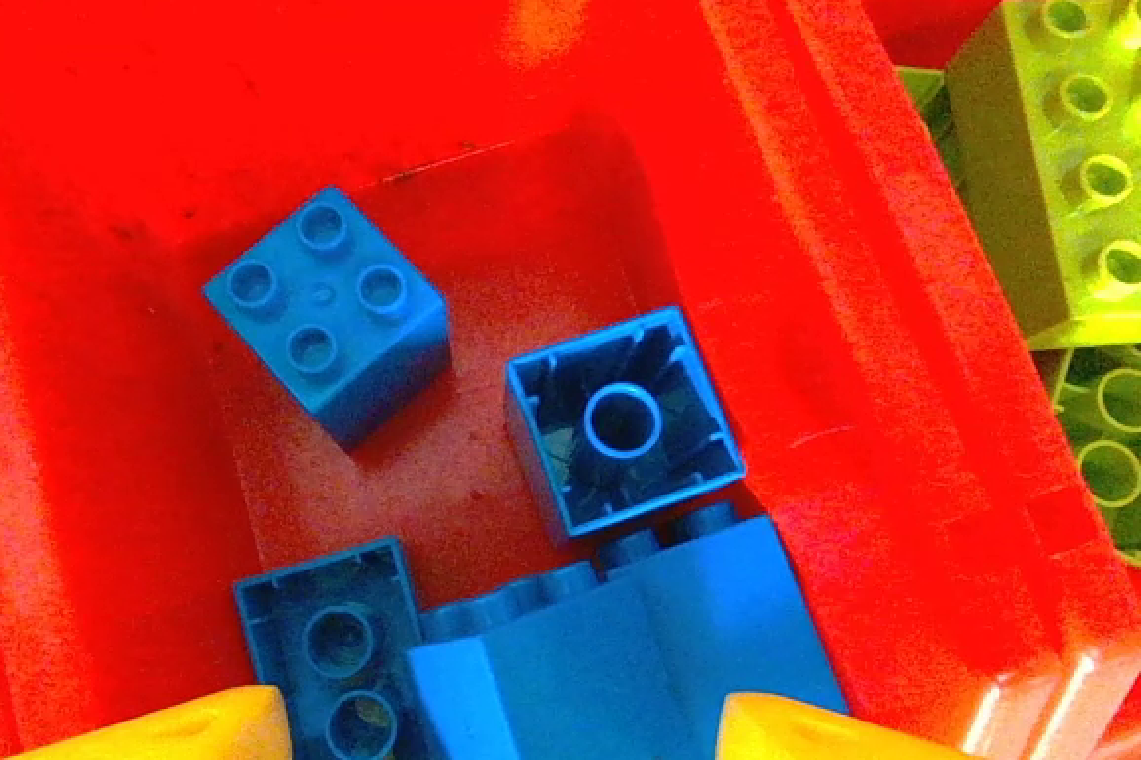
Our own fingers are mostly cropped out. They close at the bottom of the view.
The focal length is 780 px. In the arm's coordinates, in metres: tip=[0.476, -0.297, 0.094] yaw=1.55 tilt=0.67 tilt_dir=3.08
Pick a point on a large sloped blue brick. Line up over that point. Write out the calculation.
Large sloped blue brick: pixel (618, 727)
Going straight down, the gripper lands at: (498, 711)
Offset right in the image ≈ 0.019 m
Offset up in the image ≈ -0.004 m
Image right, in the arm's axes = (cos(yaw), sin(yaw)) = (cos(1.55), sin(1.55)) = (0.021, 1.000)
Image up, in the arm's axes = (-sin(yaw), cos(yaw)) = (-1.000, 0.021)
Move = offset right · image right + offset up · image up = 0.019 · (0.021, 1.000) + (-0.004) · (-1.000, 0.021) = (0.004, 0.019) m
Target = tip + move = (0.476, -0.297) + (0.004, 0.019) = (0.480, -0.278) m
Length of the move = √(0.004² + 0.019²) = 0.019 m
Lined up to begin with (within 0.02 m)? 0.019 < 0.02, so yes
